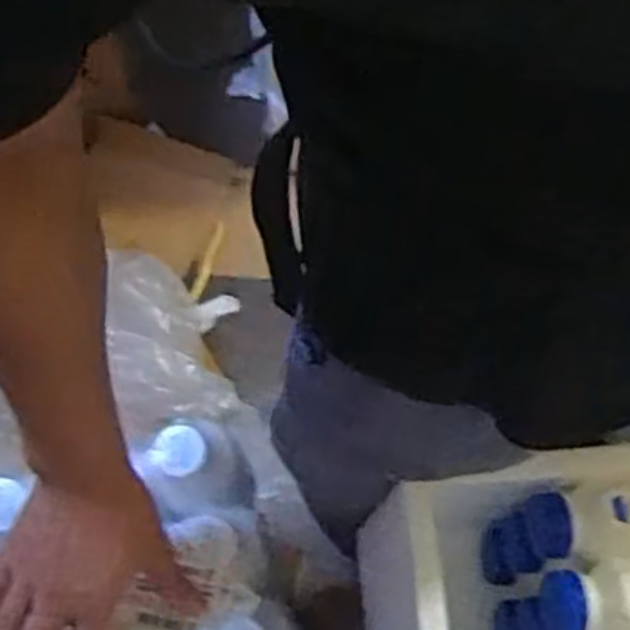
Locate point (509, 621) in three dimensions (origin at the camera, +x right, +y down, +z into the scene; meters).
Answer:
(0.132, 0.208, 0.633)

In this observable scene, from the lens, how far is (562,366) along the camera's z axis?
426mm

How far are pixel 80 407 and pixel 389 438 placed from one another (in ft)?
0.550

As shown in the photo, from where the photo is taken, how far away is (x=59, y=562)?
55.1 cm

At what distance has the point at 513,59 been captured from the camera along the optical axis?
369 mm

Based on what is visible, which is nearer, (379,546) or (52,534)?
(52,534)

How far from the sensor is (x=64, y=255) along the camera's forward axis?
42.8cm

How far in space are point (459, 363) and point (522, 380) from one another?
0.100 feet

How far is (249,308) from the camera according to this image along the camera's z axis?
54.52 inches

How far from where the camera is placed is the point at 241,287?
139.9 cm

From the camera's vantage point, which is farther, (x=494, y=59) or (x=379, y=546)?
(x=379, y=546)

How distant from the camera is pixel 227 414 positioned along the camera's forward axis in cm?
112.4

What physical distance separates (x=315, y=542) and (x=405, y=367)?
2.186 ft

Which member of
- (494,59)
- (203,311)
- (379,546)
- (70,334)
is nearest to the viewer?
(494,59)

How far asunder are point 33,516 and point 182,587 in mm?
121

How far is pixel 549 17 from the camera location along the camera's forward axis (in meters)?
0.361

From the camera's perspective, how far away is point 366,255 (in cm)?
42.0

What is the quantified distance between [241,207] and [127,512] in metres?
0.933

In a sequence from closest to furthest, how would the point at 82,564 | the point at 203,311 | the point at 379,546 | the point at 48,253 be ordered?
the point at 48,253, the point at 82,564, the point at 379,546, the point at 203,311

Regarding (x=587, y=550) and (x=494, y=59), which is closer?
(x=494, y=59)

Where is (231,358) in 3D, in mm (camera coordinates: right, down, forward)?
(-123, 64, 1362)

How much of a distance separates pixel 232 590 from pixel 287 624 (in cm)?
6.3

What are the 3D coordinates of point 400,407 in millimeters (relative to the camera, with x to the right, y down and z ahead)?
(44, 48, 482)
